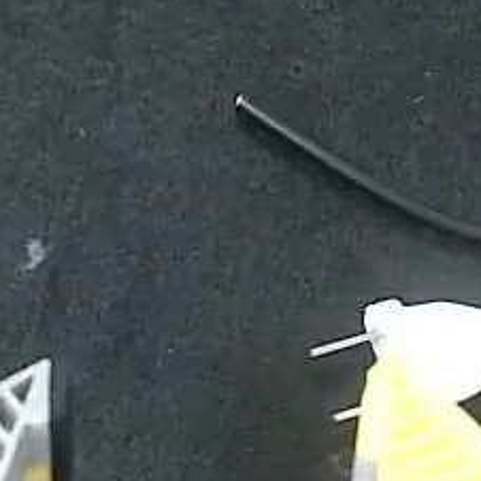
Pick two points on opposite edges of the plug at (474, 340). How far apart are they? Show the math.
Physical span: about 1.6 cm
Endpoints: (474, 307), (476, 394)
Span in pixels = sqrt((476 - 474)^2 + (394 - 307)^2) = 87 px
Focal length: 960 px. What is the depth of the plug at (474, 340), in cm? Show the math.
Distance from the camera = focal length * physical span / span in pixels = 960 * 1.6 / 87 = 17.7 cm
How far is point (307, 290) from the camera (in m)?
0.19
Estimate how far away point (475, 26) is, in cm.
20.8
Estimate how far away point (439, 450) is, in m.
0.11
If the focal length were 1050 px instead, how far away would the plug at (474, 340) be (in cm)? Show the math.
Distance from the camera = focal length * physical span / span in pixels = 1050 * 1.6 / 87 = 19.3 cm
